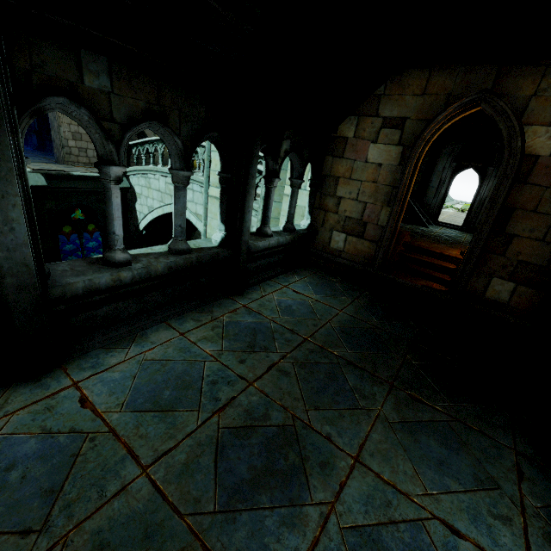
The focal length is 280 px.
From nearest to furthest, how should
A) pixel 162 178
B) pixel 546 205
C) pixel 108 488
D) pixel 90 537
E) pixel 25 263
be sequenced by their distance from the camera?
pixel 90 537
pixel 108 488
pixel 25 263
pixel 546 205
pixel 162 178

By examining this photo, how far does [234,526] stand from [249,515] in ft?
0.43

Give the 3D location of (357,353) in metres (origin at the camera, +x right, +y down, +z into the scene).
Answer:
(1.28, 1.22, 4.30)

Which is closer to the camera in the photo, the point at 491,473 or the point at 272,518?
the point at 272,518

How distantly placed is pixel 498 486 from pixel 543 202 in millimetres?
4889

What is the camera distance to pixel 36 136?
1755cm

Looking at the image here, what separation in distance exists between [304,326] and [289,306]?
0.67 meters

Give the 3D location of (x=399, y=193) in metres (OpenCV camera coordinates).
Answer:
(2.81, -1.86, 6.22)

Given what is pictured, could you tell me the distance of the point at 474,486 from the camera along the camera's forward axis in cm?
263

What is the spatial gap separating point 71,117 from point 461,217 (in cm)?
2171

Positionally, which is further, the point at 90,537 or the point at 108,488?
the point at 108,488

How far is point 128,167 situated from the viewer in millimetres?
13516

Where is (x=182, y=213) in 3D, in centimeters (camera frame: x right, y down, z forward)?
(-142, -94, 420)

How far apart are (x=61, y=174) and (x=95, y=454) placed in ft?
41.5

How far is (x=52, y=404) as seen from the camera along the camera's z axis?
2762 millimetres

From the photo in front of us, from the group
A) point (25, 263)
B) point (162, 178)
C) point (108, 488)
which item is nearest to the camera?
point (108, 488)

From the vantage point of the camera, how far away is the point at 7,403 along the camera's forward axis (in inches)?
106

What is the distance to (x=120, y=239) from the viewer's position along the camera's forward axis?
3.59 m

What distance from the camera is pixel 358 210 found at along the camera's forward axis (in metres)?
6.97

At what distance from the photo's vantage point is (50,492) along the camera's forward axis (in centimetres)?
210

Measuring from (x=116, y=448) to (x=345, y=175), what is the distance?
22.5ft

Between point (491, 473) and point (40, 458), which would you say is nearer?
point (40, 458)

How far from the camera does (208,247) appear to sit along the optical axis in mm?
4898
